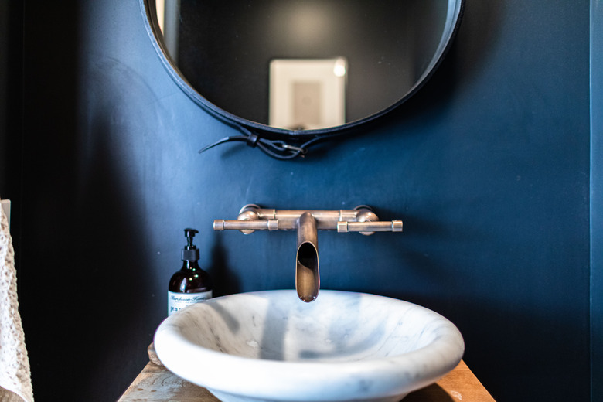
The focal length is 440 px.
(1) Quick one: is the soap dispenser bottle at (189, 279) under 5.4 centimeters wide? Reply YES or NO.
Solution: NO
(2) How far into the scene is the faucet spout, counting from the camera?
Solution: 68.3 centimeters
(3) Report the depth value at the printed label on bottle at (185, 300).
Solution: 78.6 centimeters
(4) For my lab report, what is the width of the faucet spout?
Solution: 3.4 centimeters
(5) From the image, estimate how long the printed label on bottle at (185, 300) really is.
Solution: 7.9 centimeters
